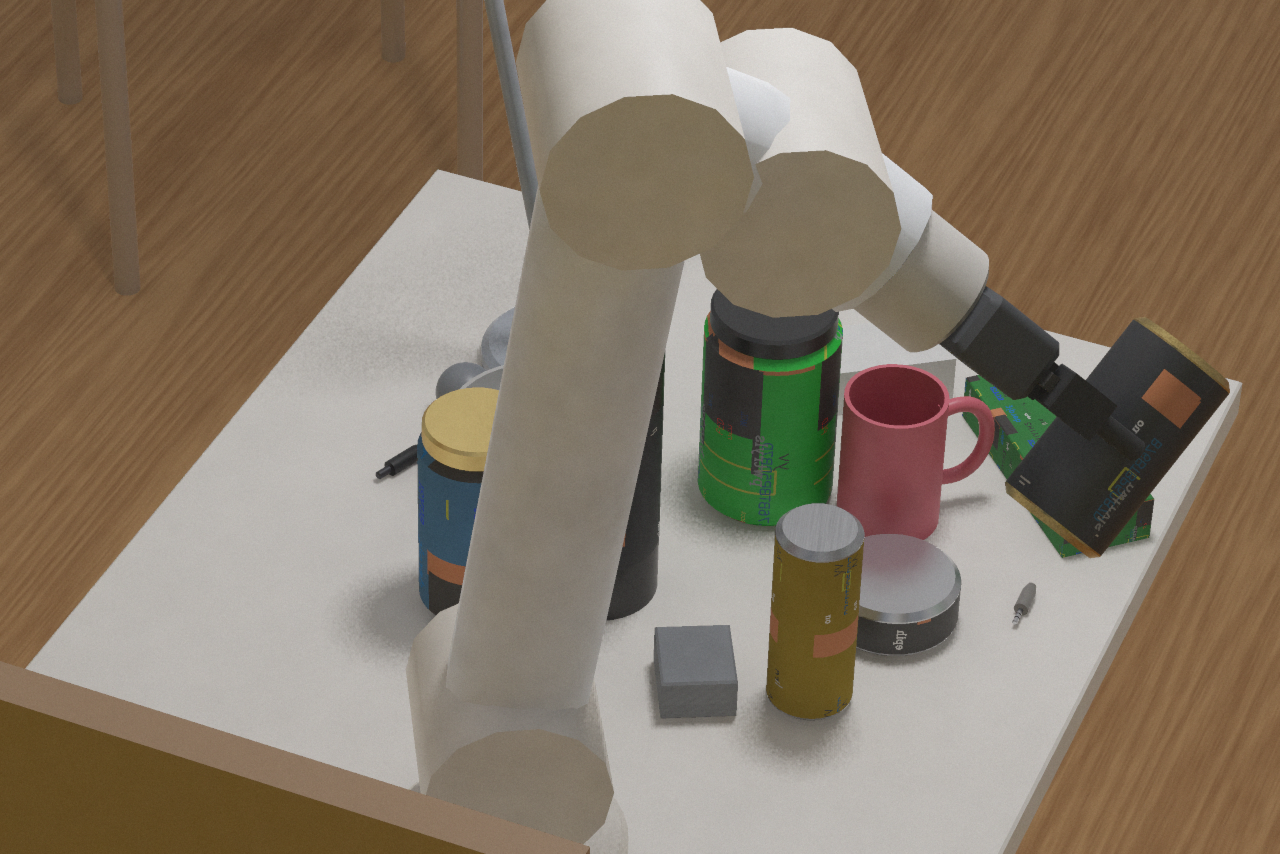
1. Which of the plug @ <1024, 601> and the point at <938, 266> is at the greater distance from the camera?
The plug @ <1024, 601>
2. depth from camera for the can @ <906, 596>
8.3 ft
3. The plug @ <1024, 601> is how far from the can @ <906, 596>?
0.3 ft
